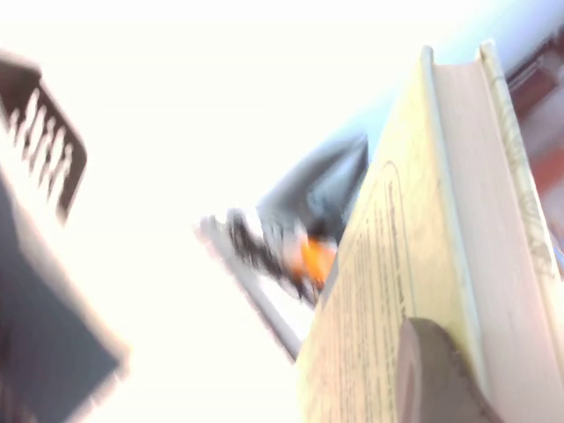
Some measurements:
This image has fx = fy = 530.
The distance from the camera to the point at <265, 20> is 59 cm.
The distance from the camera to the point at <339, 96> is 76 cm.
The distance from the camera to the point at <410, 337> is 10 cm.
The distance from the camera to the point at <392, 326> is 14 cm.
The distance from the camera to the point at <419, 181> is 13 cm.
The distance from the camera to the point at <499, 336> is 10 cm.
